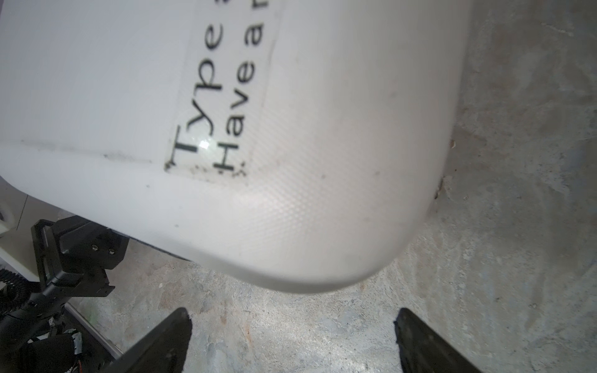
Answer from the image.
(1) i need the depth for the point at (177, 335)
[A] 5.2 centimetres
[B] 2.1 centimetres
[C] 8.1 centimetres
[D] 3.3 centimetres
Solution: [C] 8.1 centimetres
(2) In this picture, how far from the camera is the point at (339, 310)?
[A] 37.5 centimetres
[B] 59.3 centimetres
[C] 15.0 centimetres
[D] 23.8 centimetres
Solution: [D] 23.8 centimetres
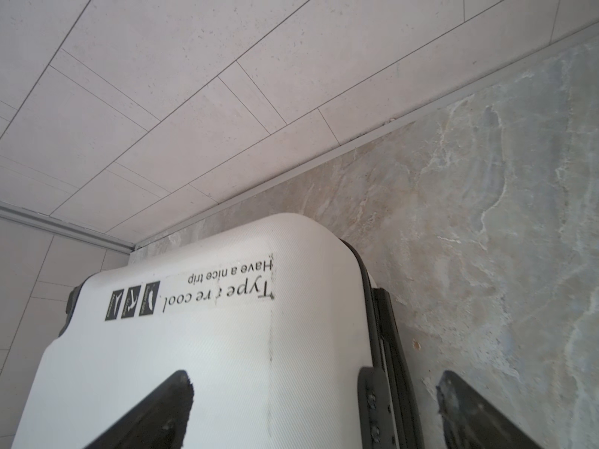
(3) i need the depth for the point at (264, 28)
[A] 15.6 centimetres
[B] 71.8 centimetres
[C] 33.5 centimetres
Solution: [C] 33.5 centimetres
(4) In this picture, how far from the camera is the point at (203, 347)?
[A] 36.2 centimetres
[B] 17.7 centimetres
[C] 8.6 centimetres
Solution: [B] 17.7 centimetres
